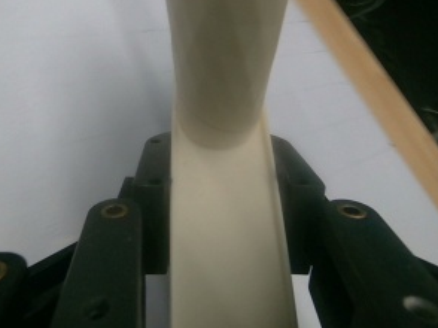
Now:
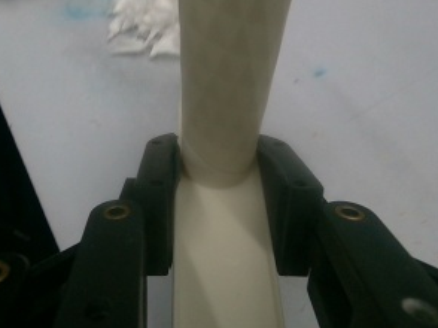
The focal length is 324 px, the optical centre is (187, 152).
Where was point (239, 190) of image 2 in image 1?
moved
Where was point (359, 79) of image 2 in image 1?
out of view
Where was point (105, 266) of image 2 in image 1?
on the gripper
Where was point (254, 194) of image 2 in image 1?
moved
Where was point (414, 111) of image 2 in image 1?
out of view
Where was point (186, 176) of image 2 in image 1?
moved
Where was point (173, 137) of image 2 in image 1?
moved
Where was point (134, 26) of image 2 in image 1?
out of view
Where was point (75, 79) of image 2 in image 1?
out of view
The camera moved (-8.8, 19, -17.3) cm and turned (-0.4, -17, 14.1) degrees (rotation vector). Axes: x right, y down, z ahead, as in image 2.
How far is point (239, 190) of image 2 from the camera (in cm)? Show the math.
Same point in image 1: it moved, so can't triangulate
Depth by eye ≈ 9.6 cm
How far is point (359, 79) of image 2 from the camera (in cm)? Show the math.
Same point in image 1: out of view, so can't triangulate
Depth by eye ≈ 25.5 cm
